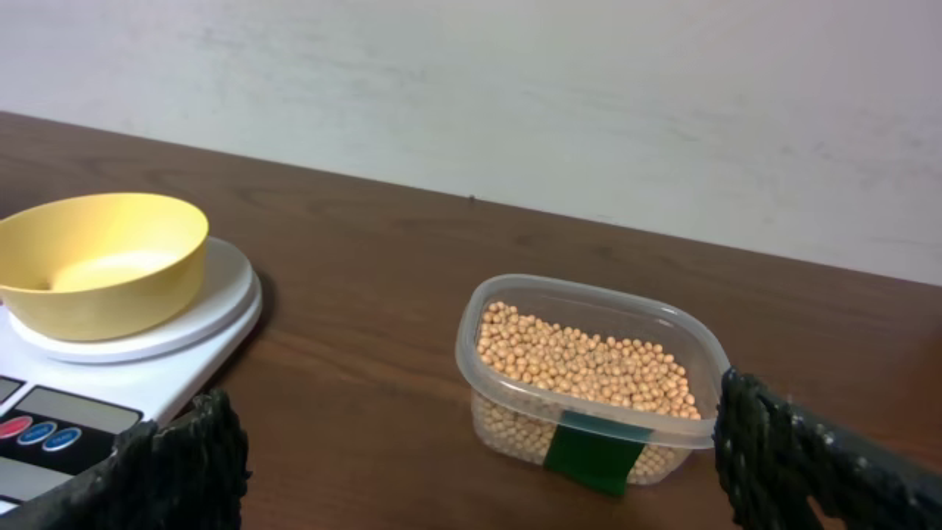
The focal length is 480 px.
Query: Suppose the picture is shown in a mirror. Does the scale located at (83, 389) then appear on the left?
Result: no
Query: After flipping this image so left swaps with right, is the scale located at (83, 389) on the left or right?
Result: right
